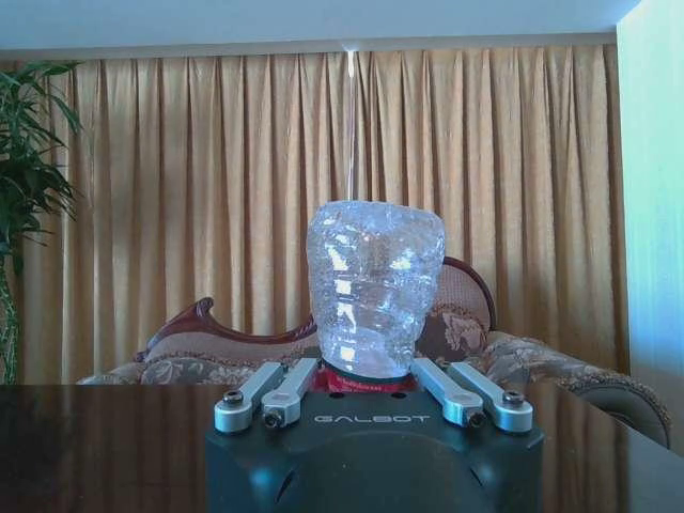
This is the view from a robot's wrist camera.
<question>Camera-to-spot at <625, 415> range?</question>
<answer>1.07 meters.</answer>
<question>Which one is more distant from the lens: the spot at <511, 371> or the spot at <519, 42>?</question>
<answer>The spot at <519, 42>.</answer>
<question>Distance from camera: which is greater, the spot at <643, 242> or the spot at <244, 156>?</question>
<answer>The spot at <244, 156>.</answer>
<question>Give me the depth of the spot at <223, 56>.</question>
<answer>2.57 meters.</answer>
